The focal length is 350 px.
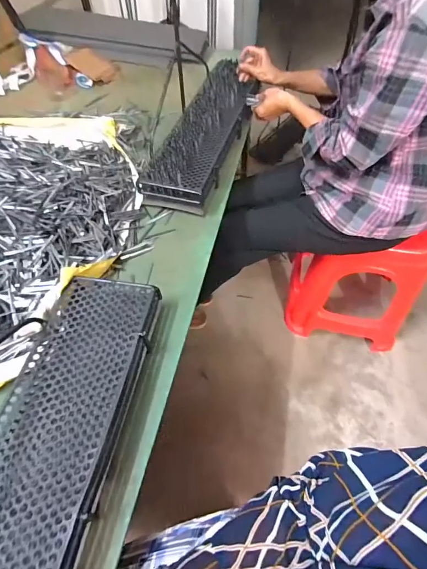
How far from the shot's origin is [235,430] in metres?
1.143

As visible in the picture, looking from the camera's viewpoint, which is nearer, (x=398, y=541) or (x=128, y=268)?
(x=398, y=541)

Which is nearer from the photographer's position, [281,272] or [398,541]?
[398,541]

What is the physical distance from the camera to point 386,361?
3.970ft

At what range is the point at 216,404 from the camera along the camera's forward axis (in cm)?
117.0

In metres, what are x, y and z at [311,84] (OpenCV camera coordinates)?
(0.281, -0.572, 0.935)

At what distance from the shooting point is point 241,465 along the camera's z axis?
110.9 centimetres

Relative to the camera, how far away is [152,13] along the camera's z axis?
62.17 inches

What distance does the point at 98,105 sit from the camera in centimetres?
103.8

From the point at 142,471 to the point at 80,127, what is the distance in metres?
0.831

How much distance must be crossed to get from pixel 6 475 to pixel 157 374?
0.212 m

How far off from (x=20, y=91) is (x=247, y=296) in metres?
0.996

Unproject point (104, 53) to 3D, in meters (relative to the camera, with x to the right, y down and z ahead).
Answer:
(-0.375, -0.805, 1.190)

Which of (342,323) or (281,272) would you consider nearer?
(342,323)

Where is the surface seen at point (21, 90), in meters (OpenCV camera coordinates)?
(-0.590, -0.604, 1.086)

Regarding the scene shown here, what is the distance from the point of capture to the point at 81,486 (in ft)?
1.405

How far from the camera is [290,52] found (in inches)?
70.66

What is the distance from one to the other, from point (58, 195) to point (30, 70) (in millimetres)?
697

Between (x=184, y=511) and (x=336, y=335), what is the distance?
726 mm

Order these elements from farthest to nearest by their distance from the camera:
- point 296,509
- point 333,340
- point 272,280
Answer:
point 272,280 > point 333,340 > point 296,509

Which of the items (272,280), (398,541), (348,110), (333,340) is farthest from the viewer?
(272,280)

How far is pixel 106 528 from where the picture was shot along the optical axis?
455 mm

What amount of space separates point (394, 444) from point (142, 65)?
59.29 inches
